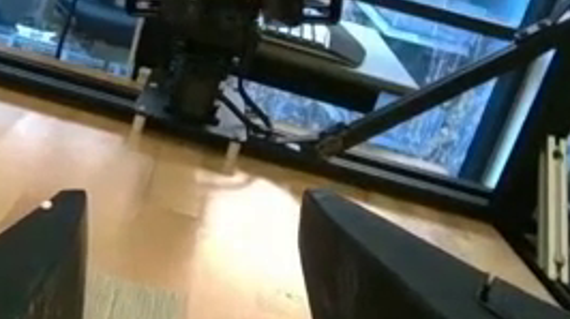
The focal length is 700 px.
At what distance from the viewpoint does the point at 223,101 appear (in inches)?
30.81

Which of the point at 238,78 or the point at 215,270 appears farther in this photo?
the point at 238,78

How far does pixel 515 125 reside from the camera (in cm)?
84.4

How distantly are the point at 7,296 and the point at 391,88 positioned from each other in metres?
1.099

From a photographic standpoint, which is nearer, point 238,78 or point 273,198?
point 273,198

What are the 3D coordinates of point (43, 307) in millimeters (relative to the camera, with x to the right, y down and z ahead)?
(-26, 16, 74)

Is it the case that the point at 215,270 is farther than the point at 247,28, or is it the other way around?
the point at 247,28

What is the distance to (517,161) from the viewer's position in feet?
2.711

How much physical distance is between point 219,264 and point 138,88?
0.371m

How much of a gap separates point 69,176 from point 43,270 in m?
0.537

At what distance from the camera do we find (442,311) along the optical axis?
7.9 cm

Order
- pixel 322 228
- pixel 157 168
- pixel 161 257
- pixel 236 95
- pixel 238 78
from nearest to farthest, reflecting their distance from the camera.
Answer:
pixel 322 228, pixel 161 257, pixel 157 168, pixel 238 78, pixel 236 95

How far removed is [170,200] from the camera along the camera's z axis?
61.0 centimetres

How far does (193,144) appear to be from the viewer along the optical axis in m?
0.765

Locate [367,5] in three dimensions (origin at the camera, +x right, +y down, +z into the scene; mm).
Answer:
(390, -764, 3532)

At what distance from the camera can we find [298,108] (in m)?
0.930

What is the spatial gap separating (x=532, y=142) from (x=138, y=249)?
49.3 centimetres

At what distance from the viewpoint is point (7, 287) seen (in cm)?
6.9

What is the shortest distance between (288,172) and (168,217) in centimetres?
23.2

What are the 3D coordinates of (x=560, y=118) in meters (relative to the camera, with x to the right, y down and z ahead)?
(0.287, -0.046, 0.818)

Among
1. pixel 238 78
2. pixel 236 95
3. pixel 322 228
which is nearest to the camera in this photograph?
pixel 322 228

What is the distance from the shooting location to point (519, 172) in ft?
2.709

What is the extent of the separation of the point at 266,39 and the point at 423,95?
364mm
